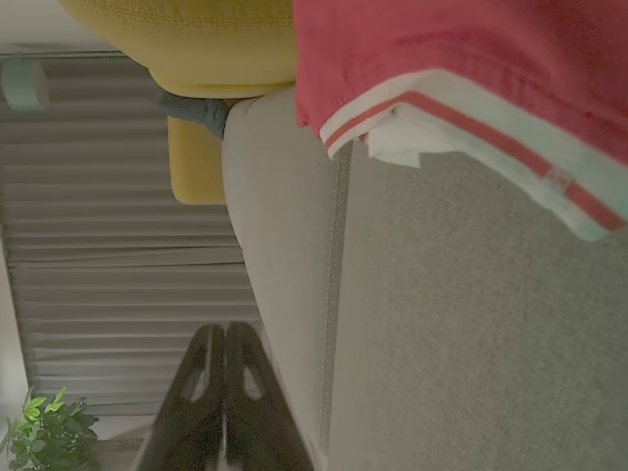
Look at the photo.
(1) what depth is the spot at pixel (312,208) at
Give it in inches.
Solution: The spot at pixel (312,208) sits about 26.2 in away.
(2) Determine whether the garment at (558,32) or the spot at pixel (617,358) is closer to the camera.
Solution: The garment at (558,32) sits closer.
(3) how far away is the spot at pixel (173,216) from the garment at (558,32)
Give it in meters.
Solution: approx 3.759 m
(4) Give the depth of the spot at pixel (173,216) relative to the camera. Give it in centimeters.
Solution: The spot at pixel (173,216) sits about 370.4 cm away.
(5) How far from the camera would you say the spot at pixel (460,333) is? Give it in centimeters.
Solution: Roughly 22.9 cm from the viewpoint.
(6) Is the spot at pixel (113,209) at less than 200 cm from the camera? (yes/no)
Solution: No
